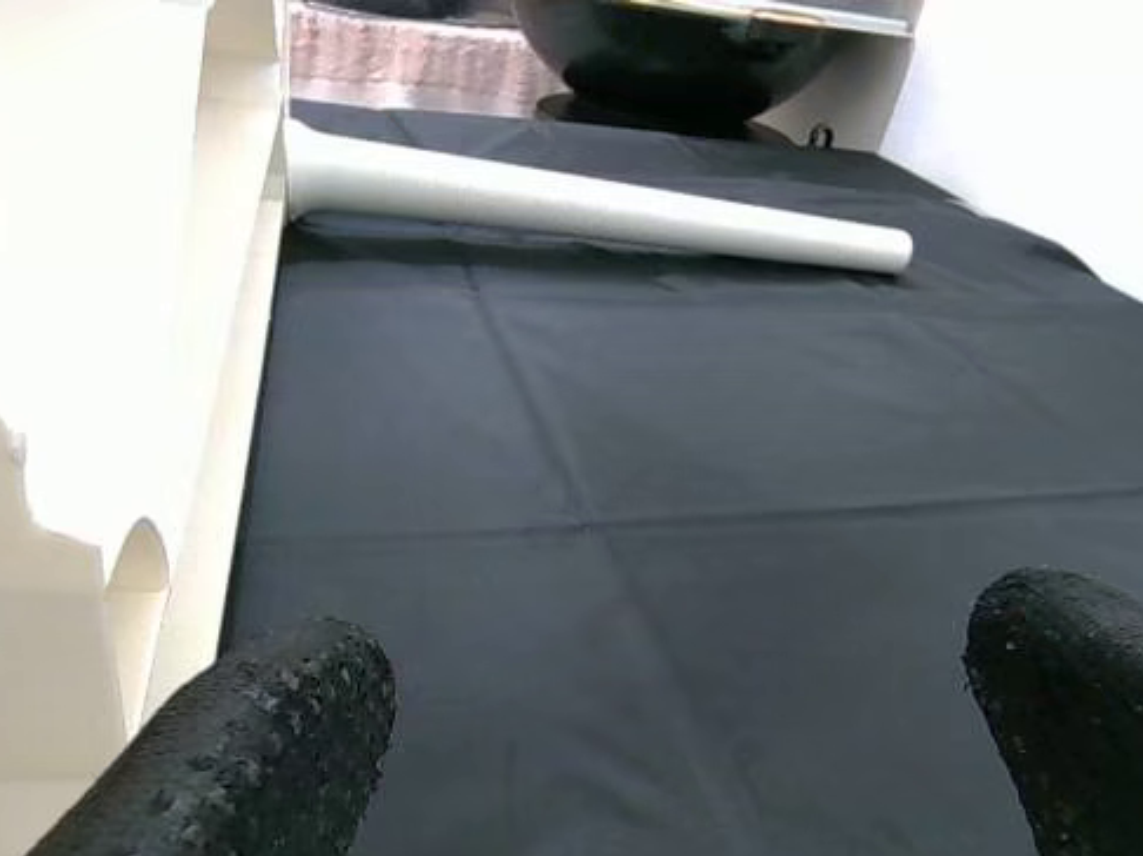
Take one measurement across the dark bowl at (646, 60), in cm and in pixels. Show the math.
Real size ≈ 27.9 cm
Edges: (533, 45), (806, 83)
Apparent size = √((806 − 533)² + (83 − 45)²) = 276 px
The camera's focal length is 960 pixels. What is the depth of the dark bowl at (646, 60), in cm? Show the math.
Distance from the camera = focal length × real size / apparent size = 960 × 27.9 / 276 = 97.0 cm
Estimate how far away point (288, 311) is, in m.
0.440
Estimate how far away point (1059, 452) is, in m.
0.446
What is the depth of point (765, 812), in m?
0.238
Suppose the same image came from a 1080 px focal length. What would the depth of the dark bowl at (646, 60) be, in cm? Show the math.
Distance from the camera = focal length × real size / apparent size = 1080 × 27.9 / 276 = 109.2 cm
